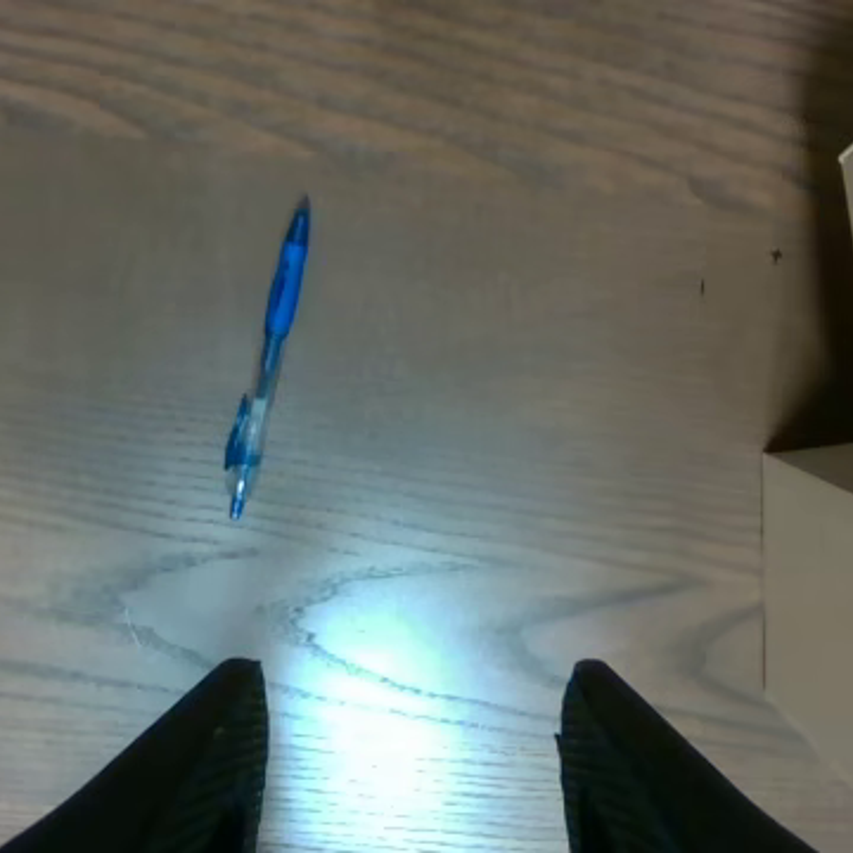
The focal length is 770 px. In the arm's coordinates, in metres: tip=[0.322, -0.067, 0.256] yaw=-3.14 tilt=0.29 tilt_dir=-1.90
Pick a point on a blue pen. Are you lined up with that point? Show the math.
Blue pen: at (247, 437)
Going straight down, the gripper lands at: (350, 395)
Error right in the picture ≈ -0.047 m
Error up in the picture ≈ -0.018 m
Picture right, in the arm's axes = (cos(yaw), sin(yaw)) = (cos(-3.14), sin(-3.14)) = (-1.000, -0.002)
Picture up, in the arm's axes = (-sin(yaw), cos(yaw)) = (0.002, -1.000)
Move = error right * picture right + error up * picture up = -0.047 * (-1.000, -0.002) + (-0.018) * (0.002, -1.000) = (0.047, 0.018) m
New position = tip + move = (0.322, -0.067) + (0.047, 0.018) = (0.369, -0.049) m
Distance to move = sqrt(0.047^2 + 0.018^2) = 0.050 m
Lined up (within 0.02 m)? 0.050 >= 0.02, so no
